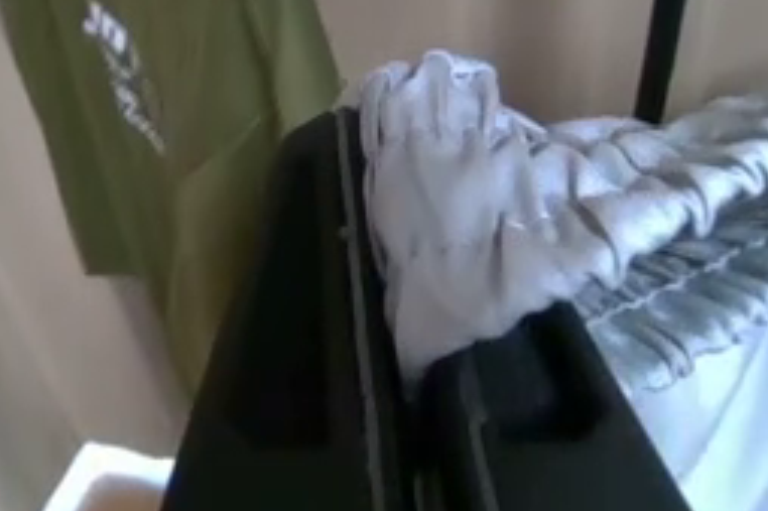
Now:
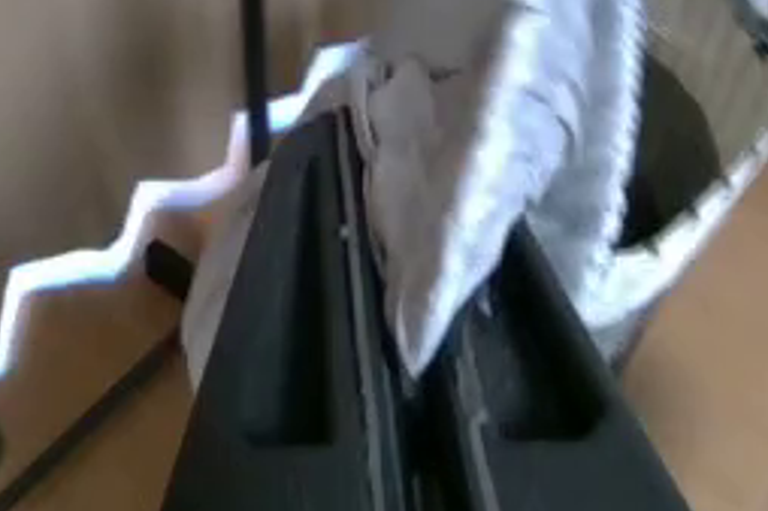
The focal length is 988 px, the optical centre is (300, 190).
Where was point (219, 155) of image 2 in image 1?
hidden
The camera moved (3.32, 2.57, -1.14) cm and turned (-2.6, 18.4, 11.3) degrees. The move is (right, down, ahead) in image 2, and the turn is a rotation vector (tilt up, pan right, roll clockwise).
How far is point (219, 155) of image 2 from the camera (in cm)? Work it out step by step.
Same point in image 1: hidden, so can't triangulate
Depth ~ 124.1 cm
